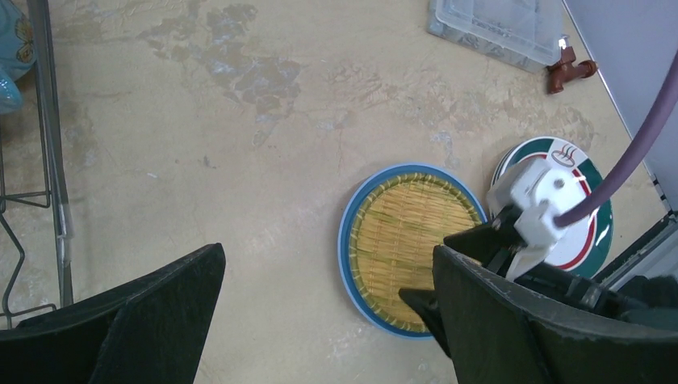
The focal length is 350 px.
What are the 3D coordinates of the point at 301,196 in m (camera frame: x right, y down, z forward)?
(-0.042, 0.006, 0.392)

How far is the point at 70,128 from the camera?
13.21 inches

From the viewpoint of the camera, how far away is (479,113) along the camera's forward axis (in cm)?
48.7

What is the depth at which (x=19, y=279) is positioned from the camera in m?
0.305

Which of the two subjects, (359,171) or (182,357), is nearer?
(182,357)

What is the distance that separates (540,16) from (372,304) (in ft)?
1.559

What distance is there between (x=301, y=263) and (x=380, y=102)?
22.2cm

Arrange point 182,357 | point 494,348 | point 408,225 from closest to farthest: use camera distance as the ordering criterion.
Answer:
1. point 494,348
2. point 182,357
3. point 408,225

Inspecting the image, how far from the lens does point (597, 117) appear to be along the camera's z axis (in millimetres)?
559

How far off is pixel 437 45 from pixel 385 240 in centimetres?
28.8

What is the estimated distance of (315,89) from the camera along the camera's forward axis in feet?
1.372

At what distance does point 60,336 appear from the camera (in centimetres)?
6.3

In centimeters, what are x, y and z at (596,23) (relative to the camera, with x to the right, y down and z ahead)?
(45.5, -29.7, 60.2)

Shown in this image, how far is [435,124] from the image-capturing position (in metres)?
0.462

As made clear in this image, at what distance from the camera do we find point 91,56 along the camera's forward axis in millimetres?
352

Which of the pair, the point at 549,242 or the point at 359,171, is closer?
the point at 549,242

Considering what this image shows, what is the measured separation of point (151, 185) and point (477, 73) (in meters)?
0.446

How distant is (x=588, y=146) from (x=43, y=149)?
70.4cm

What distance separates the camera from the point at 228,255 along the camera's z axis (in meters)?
0.359

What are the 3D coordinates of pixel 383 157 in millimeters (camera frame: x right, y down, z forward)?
(55, -43, 431)

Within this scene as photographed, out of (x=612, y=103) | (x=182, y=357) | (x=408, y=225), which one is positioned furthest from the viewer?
(x=612, y=103)

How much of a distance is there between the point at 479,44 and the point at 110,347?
1.775ft

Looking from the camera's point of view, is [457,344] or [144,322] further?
[457,344]
